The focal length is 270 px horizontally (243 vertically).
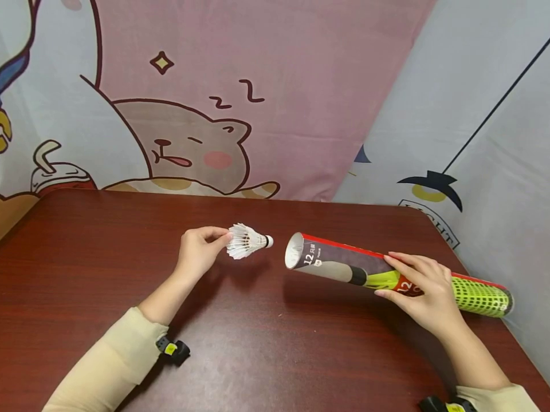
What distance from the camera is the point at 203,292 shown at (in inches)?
19.39

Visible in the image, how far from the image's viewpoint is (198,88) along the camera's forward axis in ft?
1.626

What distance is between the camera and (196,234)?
42.9cm

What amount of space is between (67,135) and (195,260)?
18.06 inches

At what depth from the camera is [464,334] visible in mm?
398

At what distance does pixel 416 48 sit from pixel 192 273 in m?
0.543

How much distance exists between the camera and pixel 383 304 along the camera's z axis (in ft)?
1.691

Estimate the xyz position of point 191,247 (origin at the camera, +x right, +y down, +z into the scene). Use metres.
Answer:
(-0.133, 0.073, 0.415)

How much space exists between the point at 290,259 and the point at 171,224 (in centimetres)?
31.3

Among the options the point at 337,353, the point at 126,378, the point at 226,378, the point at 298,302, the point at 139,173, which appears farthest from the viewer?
the point at 139,173

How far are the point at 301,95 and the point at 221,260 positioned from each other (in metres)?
0.396

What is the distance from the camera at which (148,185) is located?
67.5cm

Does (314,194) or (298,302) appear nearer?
(298,302)

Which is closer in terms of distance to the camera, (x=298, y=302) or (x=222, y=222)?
(x=298, y=302)

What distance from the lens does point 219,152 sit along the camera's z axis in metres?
0.607

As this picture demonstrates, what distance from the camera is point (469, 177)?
64.8 cm

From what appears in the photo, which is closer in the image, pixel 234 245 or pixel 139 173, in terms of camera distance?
pixel 234 245

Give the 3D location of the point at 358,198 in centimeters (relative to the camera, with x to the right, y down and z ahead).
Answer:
(22.1, -2.3, 75.8)

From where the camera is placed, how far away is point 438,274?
1.435ft

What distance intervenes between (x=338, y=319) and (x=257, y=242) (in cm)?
20.9

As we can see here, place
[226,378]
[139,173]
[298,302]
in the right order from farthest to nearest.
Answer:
1. [139,173]
2. [298,302]
3. [226,378]

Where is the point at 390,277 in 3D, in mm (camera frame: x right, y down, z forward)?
(178, 124, 444)

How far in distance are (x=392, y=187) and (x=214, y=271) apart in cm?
51.5
